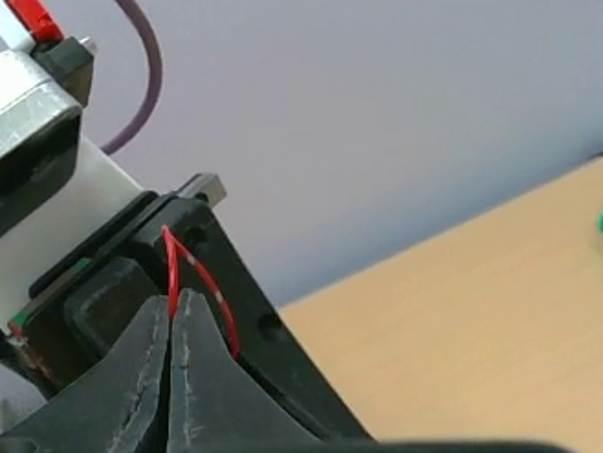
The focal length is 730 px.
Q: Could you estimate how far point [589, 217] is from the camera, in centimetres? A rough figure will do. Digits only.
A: 68
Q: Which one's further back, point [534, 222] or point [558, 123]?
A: point [558, 123]
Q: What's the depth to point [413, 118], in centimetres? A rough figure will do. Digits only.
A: 76
